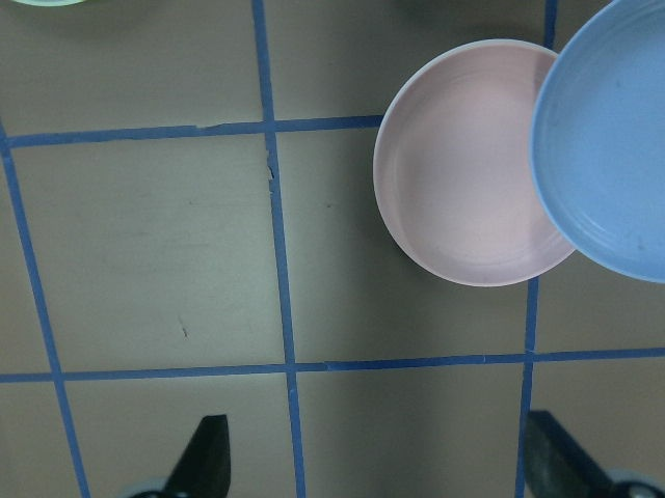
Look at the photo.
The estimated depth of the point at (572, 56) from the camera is 33.2 cm.
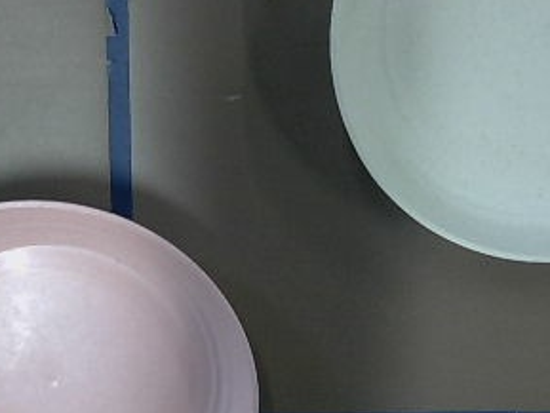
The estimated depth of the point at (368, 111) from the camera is 39.0 cm.
